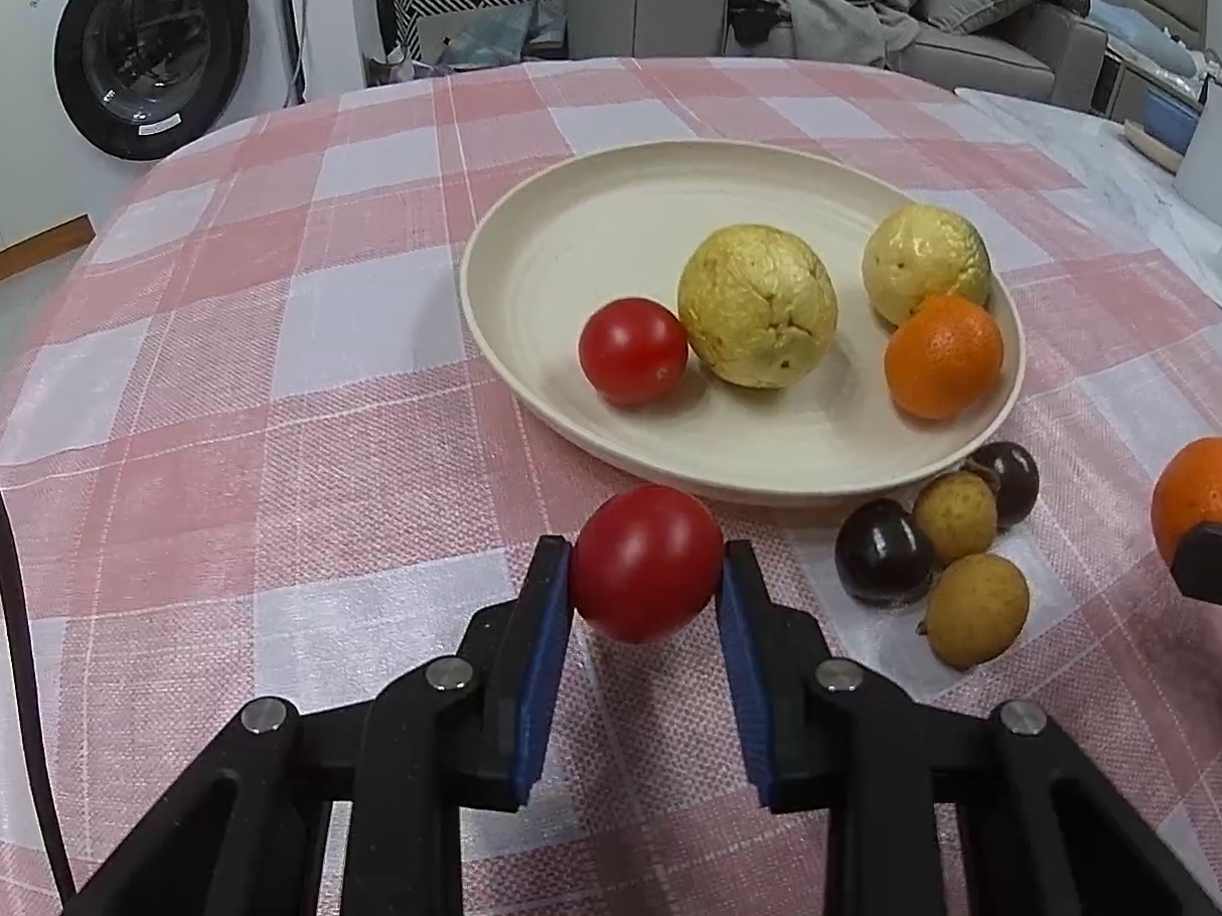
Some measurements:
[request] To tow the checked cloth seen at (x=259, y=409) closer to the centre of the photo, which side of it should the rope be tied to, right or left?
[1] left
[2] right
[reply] 2
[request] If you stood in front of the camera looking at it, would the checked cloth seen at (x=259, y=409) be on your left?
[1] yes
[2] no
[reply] 2
